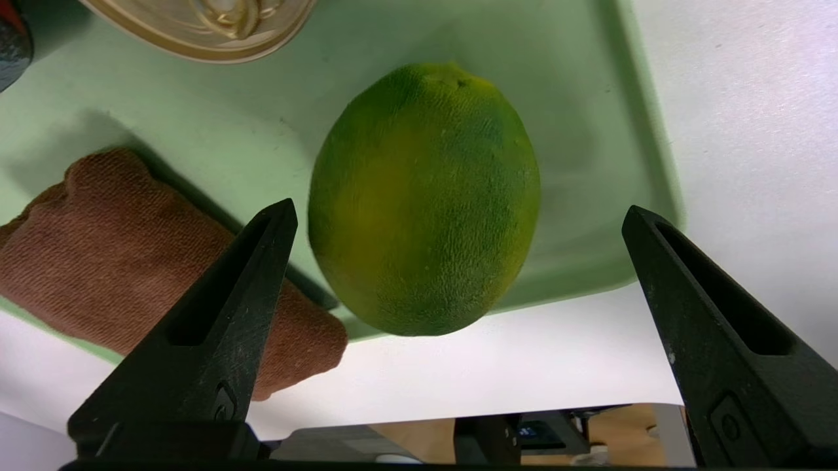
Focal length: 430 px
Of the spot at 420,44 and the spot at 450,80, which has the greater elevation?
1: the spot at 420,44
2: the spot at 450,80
2

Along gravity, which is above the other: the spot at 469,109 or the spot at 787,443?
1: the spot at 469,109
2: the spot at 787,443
2

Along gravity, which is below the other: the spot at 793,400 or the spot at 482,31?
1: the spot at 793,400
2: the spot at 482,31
2

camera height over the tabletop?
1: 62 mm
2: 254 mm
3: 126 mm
3

